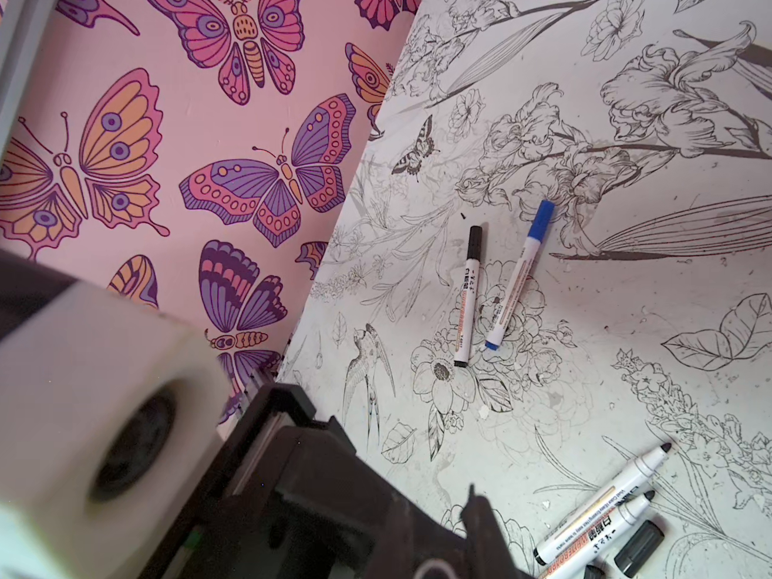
(1) If the photo were rotated a quarter turn clockwise, would the black cap located at (645,538) end up nearer the top or bottom?
Solution: bottom
(2) If the gripper moved a little to the left in this view, would it get closer to the blue cap located at (543,215)?
Solution: no
